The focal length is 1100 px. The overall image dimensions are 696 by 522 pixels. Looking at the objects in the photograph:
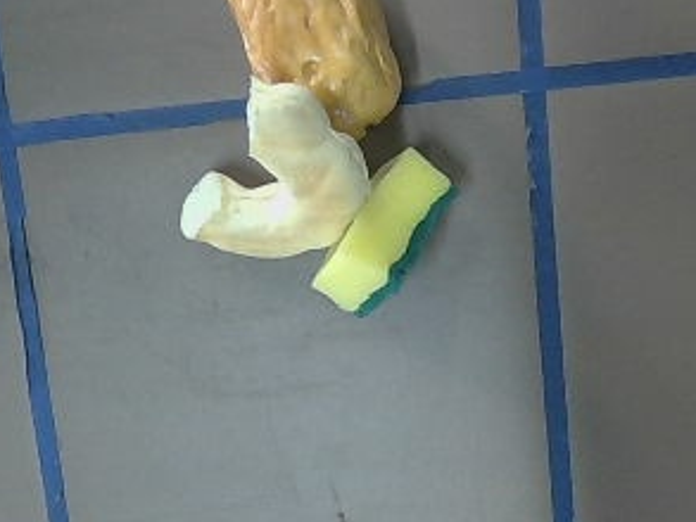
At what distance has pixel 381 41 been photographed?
1.493ft

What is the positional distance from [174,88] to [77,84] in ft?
0.148

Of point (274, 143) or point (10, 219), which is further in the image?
point (10, 219)

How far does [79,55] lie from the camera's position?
1.655 ft

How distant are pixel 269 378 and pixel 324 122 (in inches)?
5.31

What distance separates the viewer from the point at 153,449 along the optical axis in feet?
1.671

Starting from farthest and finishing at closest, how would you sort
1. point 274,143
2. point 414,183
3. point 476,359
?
point 476,359
point 414,183
point 274,143

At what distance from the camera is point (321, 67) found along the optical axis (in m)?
0.441

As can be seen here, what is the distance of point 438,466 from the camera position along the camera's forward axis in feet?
1.615

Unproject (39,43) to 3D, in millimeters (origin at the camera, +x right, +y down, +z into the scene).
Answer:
(-139, -97, 507)

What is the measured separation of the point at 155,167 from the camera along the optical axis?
1.655 feet

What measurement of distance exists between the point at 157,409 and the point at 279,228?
0.112 meters

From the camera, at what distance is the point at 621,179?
476 mm

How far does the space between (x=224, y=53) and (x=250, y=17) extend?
0.160 ft

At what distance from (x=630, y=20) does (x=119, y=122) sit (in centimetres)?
22.8

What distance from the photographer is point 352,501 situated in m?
0.498

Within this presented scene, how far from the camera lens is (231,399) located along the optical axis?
504 mm

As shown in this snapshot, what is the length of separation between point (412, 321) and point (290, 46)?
13.3 cm

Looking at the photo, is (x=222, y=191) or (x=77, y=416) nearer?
(x=222, y=191)

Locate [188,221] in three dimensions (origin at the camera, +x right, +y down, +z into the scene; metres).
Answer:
(-0.069, -0.017, 0.479)

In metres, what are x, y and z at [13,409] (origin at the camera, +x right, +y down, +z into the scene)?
(-0.157, 0.070, 0.518)

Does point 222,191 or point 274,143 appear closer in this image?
point 274,143

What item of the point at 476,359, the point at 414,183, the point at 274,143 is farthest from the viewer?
the point at 476,359
